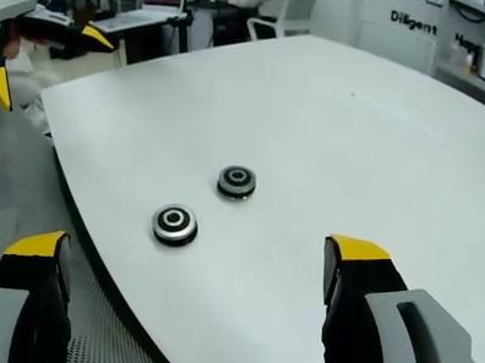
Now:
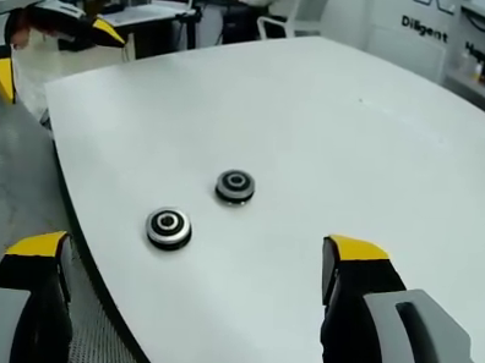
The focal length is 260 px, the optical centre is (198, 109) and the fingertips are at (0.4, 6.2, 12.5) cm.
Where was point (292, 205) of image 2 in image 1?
[292, 198]
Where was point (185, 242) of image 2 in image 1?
[191, 238]
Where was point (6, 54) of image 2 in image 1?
[0, 63]
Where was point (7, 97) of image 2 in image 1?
[4, 104]
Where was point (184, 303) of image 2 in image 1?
[194, 298]
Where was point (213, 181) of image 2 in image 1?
[215, 177]
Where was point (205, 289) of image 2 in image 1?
[213, 282]
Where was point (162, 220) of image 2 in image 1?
[168, 217]
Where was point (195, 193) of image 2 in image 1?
[198, 190]
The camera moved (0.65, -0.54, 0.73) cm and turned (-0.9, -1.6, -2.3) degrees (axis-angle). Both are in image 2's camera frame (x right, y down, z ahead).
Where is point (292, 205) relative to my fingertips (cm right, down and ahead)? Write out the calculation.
In image 1: (292, 198)
Lens distortion: too large to triangulate
Depth by eye ≈ 26.5 cm
Right of the camera ≈ 10.6 cm
Down from the camera ≈ 10.9 cm
Offset = (right, down, depth) − fingertips = (10.6, 10.9, 26.5) − (0.4, 6.2, 12.5) = (10.2, 4.7, 14.0) cm
Between the fingers? no
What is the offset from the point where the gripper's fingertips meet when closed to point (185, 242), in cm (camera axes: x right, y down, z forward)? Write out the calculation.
In image 1: (191, 238)
Lens distortion: too large to triangulate
Depth by eye ≈ 22.0 cm
Right of the camera ≈ -1.2 cm
Down from the camera ≈ 12.4 cm
Offset = (right, down, depth) − fingertips = (-1.2, 12.4, 22.0) − (0.4, 6.2, 12.5) = (-1.6, 6.2, 9.5) cm
Between the fingers? no
